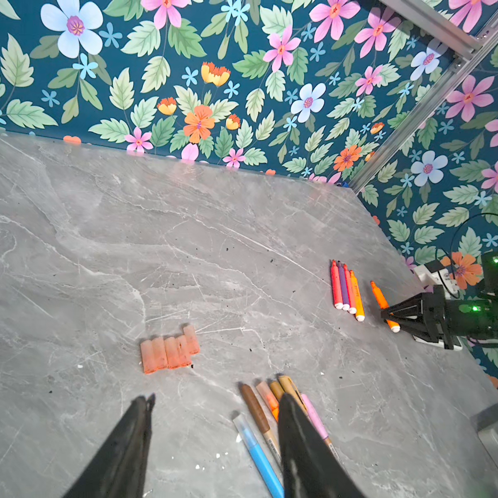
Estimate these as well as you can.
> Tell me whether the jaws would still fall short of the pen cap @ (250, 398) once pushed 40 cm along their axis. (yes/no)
no
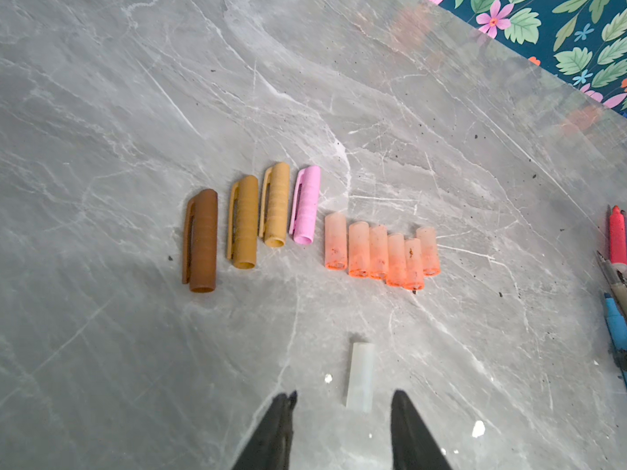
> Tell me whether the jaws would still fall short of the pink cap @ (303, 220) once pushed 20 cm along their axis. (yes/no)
no
